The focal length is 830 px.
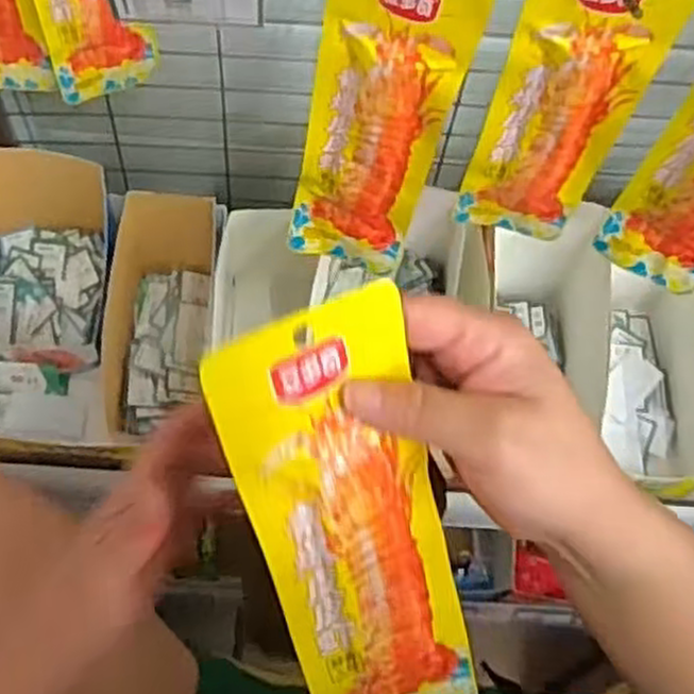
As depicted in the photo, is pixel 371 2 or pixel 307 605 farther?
pixel 371 2

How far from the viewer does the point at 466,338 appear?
0.29m

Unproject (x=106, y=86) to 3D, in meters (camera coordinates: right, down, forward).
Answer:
(-0.177, -0.192, 0.597)

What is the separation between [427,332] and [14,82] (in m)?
0.45

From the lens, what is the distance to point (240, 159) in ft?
2.41

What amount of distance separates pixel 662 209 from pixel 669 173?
0.03 metres

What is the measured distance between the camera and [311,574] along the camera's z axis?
32.4 centimetres

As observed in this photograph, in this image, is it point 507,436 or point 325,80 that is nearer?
point 507,436

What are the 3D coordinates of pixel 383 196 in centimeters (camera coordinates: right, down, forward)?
(2.1, -9.2, 50.1)

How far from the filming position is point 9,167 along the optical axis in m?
0.67

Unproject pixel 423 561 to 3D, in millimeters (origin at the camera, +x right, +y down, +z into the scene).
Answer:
(31, 89, 350)

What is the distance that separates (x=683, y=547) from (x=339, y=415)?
135 mm

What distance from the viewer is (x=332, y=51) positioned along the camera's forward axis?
0.42 m

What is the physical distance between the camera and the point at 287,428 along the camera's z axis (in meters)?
0.29

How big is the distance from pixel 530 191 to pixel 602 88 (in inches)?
3.82

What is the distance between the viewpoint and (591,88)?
448 mm

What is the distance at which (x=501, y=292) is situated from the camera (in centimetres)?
78.1

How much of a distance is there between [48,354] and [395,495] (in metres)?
0.44

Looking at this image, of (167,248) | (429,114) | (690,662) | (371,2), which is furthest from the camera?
(167,248)

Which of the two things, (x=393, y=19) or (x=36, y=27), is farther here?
(x=36, y=27)

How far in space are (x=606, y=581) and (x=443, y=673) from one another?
4.12 inches

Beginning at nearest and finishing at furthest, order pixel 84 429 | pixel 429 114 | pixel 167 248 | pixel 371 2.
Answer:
pixel 371 2 → pixel 429 114 → pixel 84 429 → pixel 167 248

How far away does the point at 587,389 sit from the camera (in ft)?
2.32
